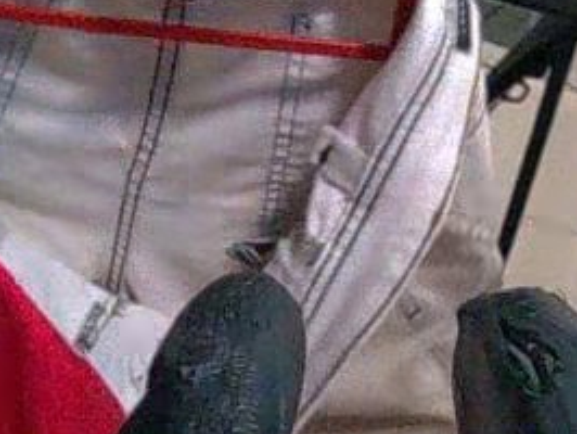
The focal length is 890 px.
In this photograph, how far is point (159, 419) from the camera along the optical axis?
0.07m

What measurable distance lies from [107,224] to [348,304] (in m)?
0.12

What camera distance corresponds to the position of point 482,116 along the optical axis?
347 millimetres

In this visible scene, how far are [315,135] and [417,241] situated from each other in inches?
2.64

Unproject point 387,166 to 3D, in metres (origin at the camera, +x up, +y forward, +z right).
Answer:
(0.019, 0.338, 0.038)

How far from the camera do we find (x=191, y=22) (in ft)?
1.16

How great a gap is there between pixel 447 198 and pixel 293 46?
87 millimetres

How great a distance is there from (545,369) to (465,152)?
277mm

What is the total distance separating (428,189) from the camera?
336 millimetres

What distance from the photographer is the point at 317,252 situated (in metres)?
0.35

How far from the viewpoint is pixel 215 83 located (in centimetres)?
36.8

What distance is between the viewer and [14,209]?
15.75 inches

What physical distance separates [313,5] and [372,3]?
2.3 centimetres

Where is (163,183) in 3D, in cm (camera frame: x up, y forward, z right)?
(1.4, 39.2, -5.5)

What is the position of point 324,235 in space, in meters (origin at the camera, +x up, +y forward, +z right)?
(-0.008, 0.349, 0.014)

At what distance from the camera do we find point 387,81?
338 millimetres

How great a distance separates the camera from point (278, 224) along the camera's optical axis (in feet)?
1.28

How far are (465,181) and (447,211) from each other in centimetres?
2.8
